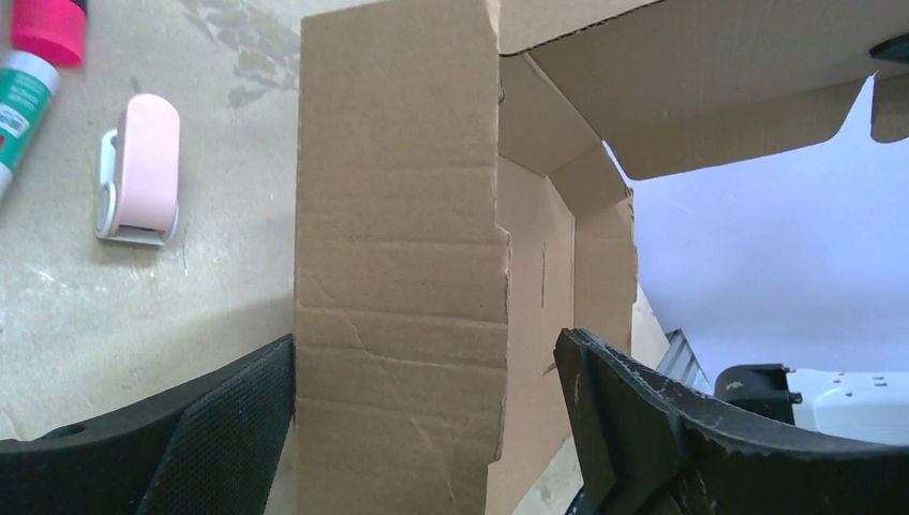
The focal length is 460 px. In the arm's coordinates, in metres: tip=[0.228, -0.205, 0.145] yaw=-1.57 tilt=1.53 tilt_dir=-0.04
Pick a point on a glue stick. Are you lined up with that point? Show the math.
Glue stick: at (29, 77)
Spot straight below the gripper: (251, 434)
Error right in the picture ≈ -0.147 m
Error up in the picture ≈ 0.113 m
Picture right, in the arm's axes = (cos(yaw), sin(yaw)) = (cos(-1.57), sin(-1.57)) = (0.001, -1.000)
Picture up, in the arm's axes = (-sin(yaw), cos(yaw)) = (1.000, 0.001)
Move = error right × picture right + error up × picture up = -0.147 × (0.001, -1.000) + 0.113 × (1.000, 0.001) = (0.113, 0.147) m
New position = tip + move = (0.228, -0.205) + (0.113, 0.147) = (0.341, -0.058) m
Distance to move = √(0.113² + 0.147²) = 0.185 m
Lined up (within 0.02 m)? 0.185 ≥ 0.02, so no
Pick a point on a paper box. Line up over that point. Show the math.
Paper box: at (465, 241)
Spot straight below the gripper: (251, 434)
Error right in the picture ≈ -0.025 m, ignoring height (the point only appears right of the landing spot because of the viewpoint)
Error up in the picture ≈ 0.001 m
Picture right, in the arm's axes = (cos(yaw), sin(yaw)) = (cos(-1.57), sin(-1.57)) = (0.001, -1.000)
Picture up, in the arm's axes = (-sin(yaw), cos(yaw)) = (1.000, 0.001)
Move = error right × picture right + error up × picture up = -0.025 × (0.001, -1.000) + 0.001 × (1.000, 0.001) = (0.001, 0.025) m
New position = tip + move = (0.228, -0.205) + (0.001, 0.025) = (0.229, -0.180) m
Distance to move = √(0.001² + 0.025²) = 0.025 m
Lined up to begin with (within 0.02 m)? 0.025 ≥ 0.02, so no
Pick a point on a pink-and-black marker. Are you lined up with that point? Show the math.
Pink-and-black marker: at (48, 20)
Spot straight below the gripper: (251, 434)
Error right in the picture ≈ -0.158 m
Error up in the picture ≈ 0.152 m
Picture right, in the arm's axes = (cos(yaw), sin(yaw)) = (cos(-1.57), sin(-1.57)) = (0.001, -1.000)
Picture up, in the arm's axes = (-sin(yaw), cos(yaw)) = (1.000, 0.001)
Move = error right × picture right + error up × picture up = -0.158 × (0.001, -1.000) + 0.152 × (1.000, 0.001) = (0.152, 0.158) m
New position = tip + move = (0.228, -0.205) + (0.152, 0.158) = (0.380, -0.047) m
Distance to move = √(0.152² + 0.158²) = 0.219 m
Lined up (within 0.02 m)? 0.219 ≥ 0.02, so no
